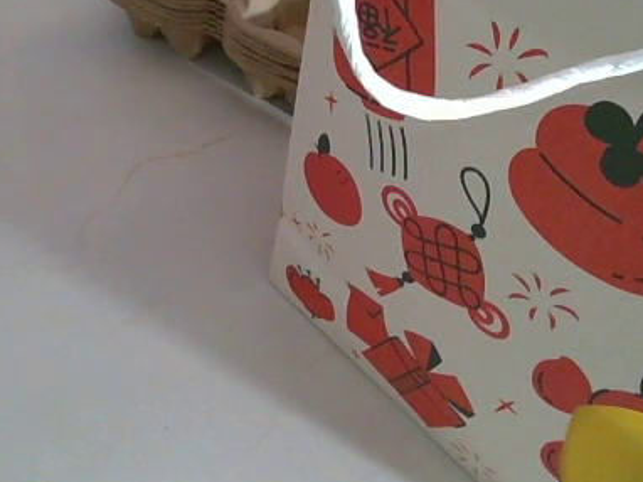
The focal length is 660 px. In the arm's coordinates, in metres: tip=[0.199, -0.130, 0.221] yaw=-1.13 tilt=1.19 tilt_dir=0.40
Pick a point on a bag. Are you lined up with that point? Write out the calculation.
Bag: at (531, 231)
Spot straight below the gripper: below the image
Error right in the image ≈ 0.087 m
Error up in the image ≈ 0.089 m
Image right, in the arm's axes = (cos(yaw), sin(yaw)) = (cos(-1.13), sin(-1.13)) = (0.427, -0.904)
Image up, in the arm's axes = (-sin(yaw), cos(yaw)) = (0.904, 0.427)
Move = error right * image right + error up * image up = 0.087 * (0.427, -0.904) + 0.089 * (0.904, 0.427) = (0.118, -0.041) m
Goal = tip + move = (0.199, -0.130) + (0.118, -0.041) = (0.317, -0.171) m
Length of the move = sqrt(0.118^2 + (-0.041)^2) = 0.125 m
Lined up (within 0.02 m)? 0.125 >= 0.02, so no
